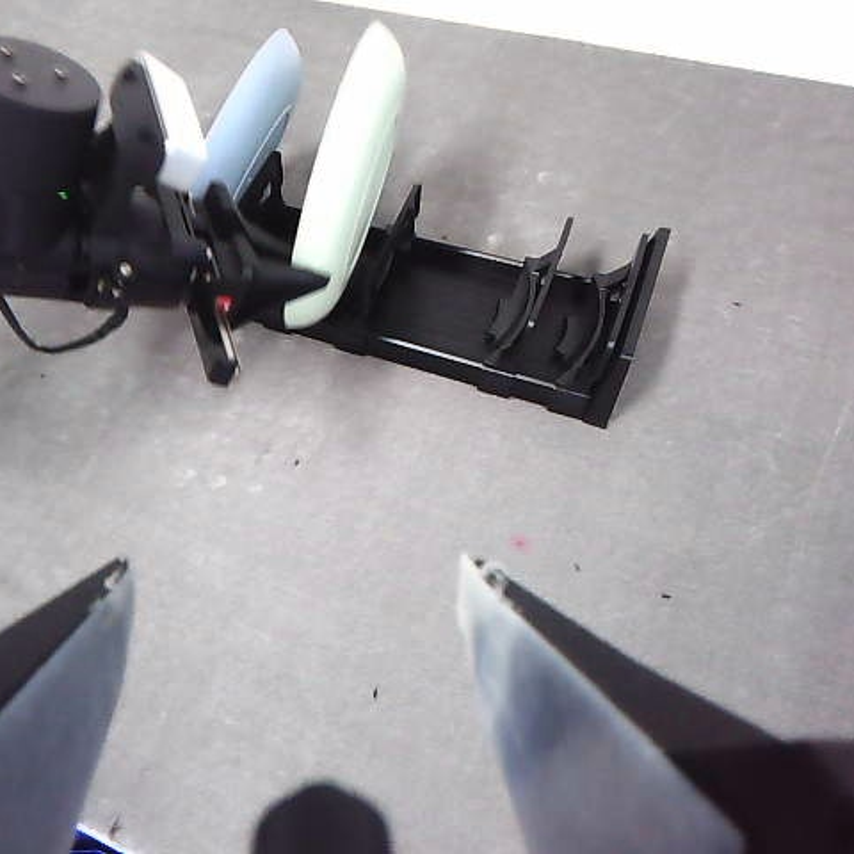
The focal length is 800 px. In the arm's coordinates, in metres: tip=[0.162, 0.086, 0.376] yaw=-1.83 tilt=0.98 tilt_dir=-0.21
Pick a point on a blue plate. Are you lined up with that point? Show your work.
Blue plate: at (258, 105)
Spot straight below the gripper: below the image
Gap right in the image ~ -0.046 m
Gap up in the image ~ 0.383 m
Image right, in the arm's axes = (cos(yaw), sin(yaw)) = (cos(-1.83), sin(-1.83)) = (-0.256, -0.967)
Image up, in the arm's axes = (-sin(yaw), cos(yaw)) = (0.967, -0.256)
Move = gap right * image right + gap up * image up = -0.046 * (-0.256, -0.967) + 0.383 * (0.967, -0.256) = (0.382, -0.054) m
New position = tip + move = (0.162, 0.086) + (0.382, -0.054) = (0.544, 0.032) m
Length of the move = sqrt(0.382**2 + (-0.054)**2) = 0.386 m
Lined up (within 0.02 m)? 0.386 >= 0.02, so no
